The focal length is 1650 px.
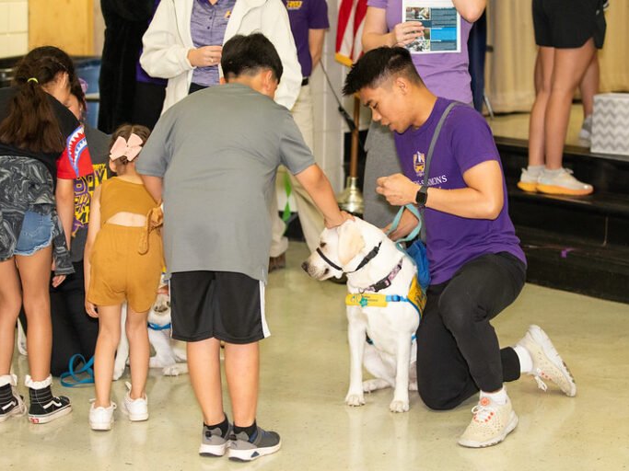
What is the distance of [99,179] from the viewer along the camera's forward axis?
21.5 ft

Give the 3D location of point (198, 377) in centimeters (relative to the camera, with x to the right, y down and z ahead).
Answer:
(-37, 45, 522)

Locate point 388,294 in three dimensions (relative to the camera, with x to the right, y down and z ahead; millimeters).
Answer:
(259, 209, 5776)

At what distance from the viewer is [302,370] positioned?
263 inches

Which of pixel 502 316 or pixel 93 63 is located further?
pixel 93 63

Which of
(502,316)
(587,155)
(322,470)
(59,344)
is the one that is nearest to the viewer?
(322,470)

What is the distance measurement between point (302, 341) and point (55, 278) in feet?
5.10

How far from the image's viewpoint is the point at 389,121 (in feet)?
18.5

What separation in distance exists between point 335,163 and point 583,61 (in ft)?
7.48

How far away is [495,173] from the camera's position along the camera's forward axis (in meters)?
5.39

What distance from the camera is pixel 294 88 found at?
6987 millimetres

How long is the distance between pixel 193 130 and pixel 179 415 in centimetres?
134

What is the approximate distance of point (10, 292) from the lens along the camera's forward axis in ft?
18.4

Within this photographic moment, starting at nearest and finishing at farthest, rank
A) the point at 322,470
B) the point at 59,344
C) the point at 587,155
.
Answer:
1. the point at 322,470
2. the point at 59,344
3. the point at 587,155

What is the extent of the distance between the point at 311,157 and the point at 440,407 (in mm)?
1264

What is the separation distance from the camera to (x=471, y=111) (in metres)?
5.60

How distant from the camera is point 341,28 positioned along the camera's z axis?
939 centimetres

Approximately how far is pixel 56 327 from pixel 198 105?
182 centimetres

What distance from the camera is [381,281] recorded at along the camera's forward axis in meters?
5.77

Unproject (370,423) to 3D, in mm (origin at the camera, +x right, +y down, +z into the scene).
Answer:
(197, 662, 5780)

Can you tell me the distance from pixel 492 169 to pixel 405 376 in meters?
0.92

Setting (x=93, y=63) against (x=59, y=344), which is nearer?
(x=59, y=344)

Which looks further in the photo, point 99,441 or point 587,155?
point 587,155
